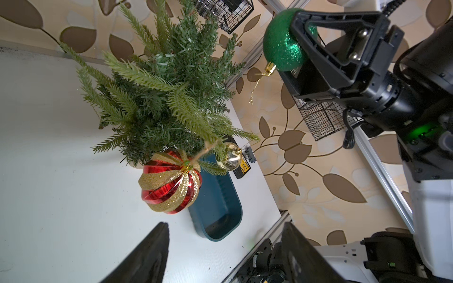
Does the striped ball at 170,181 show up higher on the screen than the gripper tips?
yes
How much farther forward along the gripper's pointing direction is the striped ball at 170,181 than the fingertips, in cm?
7.3
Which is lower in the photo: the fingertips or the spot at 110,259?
the spot at 110,259
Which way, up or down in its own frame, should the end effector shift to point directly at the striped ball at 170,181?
down
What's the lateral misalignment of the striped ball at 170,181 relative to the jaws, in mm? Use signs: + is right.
-61
